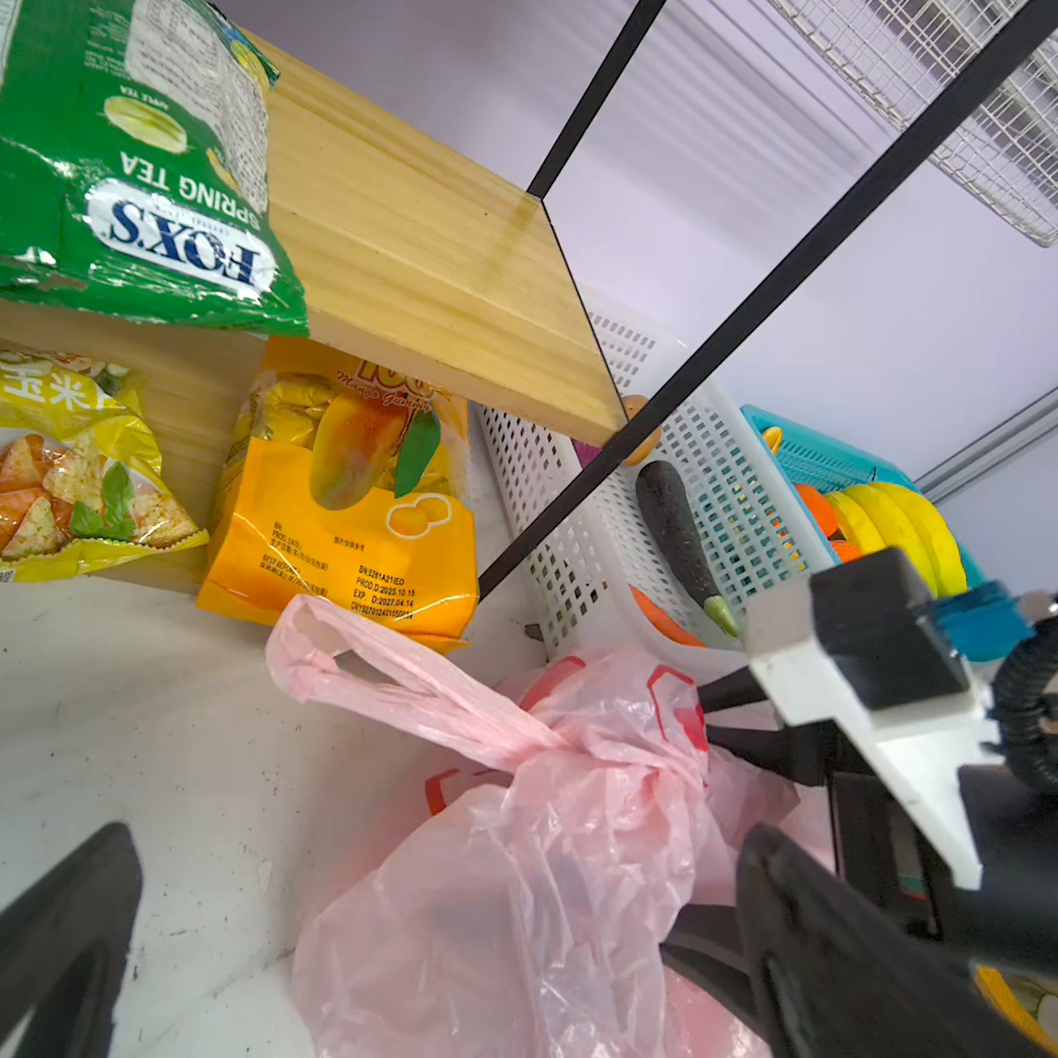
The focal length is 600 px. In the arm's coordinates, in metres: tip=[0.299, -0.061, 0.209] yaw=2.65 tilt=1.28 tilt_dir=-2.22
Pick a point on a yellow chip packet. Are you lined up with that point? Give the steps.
Yellow chip packet: pixel (11, 487)
Where the gripper would land if lowered vertically: (183, 1025)
Offset right in the picture ≈ -0.121 m
Offset up in the picture ≈ 0.143 m
Picture right, in the arm's axes = (cos(yaw), sin(yaw)) = (cos(2.65), sin(2.65)) = (-0.882, 0.472)
Picture up, in the arm's axes = (-sin(yaw), cos(yaw)) = (-0.472, -0.882)
Move = offset right × picture right + offset up × picture up = -0.121 × (-0.882, 0.472) + 0.143 × (-0.472, -0.882) = (0.039, -0.183) m
New position = tip + move = (0.299, -0.061) + (0.039, -0.183) = (0.338, -0.244) m
Distance to move = √(0.039² + (-0.183)²) = 0.187 m
Lined up (within 0.02 m)? 0.187 ≥ 0.02, so no
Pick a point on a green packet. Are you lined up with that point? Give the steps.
Green packet: pixel (22, 148)
Where the gripper would land if lowered vertically: (183, 1025)
Offset right in the picture ≈ -0.109 m
Offset up in the picture ≈ 0.114 m
Picture right, in the arm's axes = (cos(yaw), sin(yaw)) = (cos(2.65), sin(2.65)) = (-0.882, 0.472)
Picture up, in the arm's axes = (-sin(yaw), cos(yaw)) = (-0.472, -0.882)
Move = offset right × picture right + offset up × picture up = -0.109 × (-0.882, 0.472) + 0.114 × (-0.472, -0.882) = (0.042, -0.152) m
New position = tip + move = (0.299, -0.061) + (0.042, -0.152) = (0.341, -0.213) m
Distance to move = √(0.042² + (-0.152)²) = 0.158 m
Lined up (within 0.02 m)? 0.158 ≥ 0.02, so no
